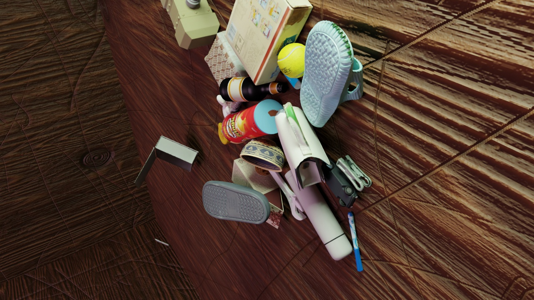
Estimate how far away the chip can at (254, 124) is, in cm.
97.0
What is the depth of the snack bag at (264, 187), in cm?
108.7
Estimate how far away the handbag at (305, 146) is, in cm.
75.3
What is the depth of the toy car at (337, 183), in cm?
77.1
